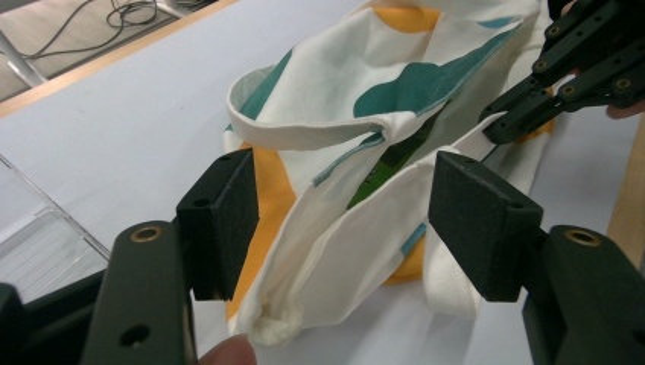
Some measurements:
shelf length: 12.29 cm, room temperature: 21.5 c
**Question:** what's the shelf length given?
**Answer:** 12.29 cm

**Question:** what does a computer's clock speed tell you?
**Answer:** it tells you how many cycles the processor runs each second.

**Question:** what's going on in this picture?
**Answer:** black gripper fingers are around a white fabric bag with teal and orange patches, lying on a pale table.

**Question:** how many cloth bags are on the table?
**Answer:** just one

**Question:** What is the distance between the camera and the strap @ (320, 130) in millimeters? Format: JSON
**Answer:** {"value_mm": 170}

